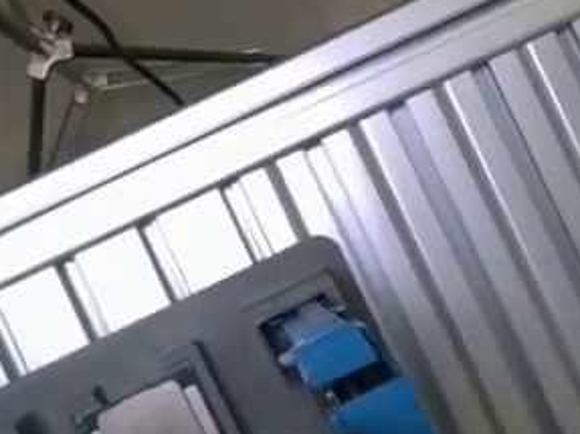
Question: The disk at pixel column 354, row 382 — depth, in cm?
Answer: Approx. 19.8 cm

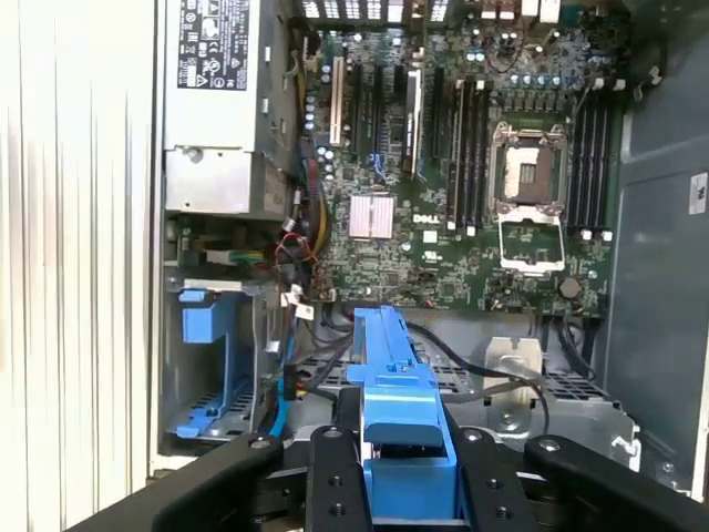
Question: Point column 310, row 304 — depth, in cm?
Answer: Approx. 46.9 cm

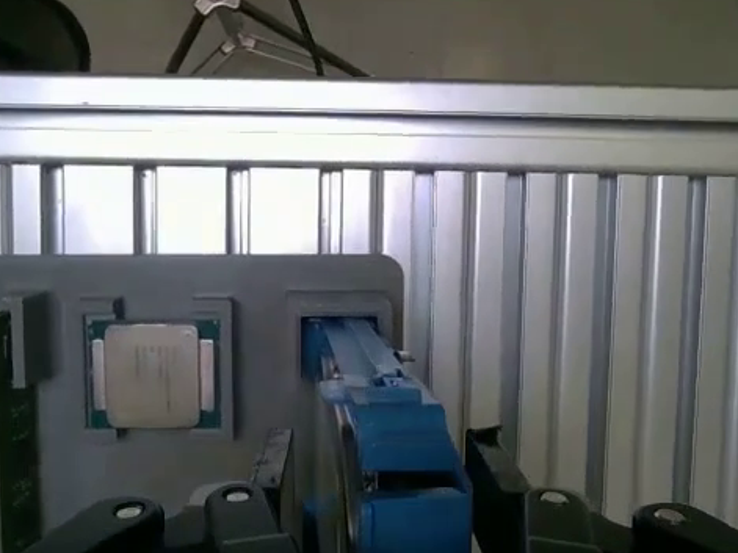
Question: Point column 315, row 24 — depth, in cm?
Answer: Approx. 105.8 cm

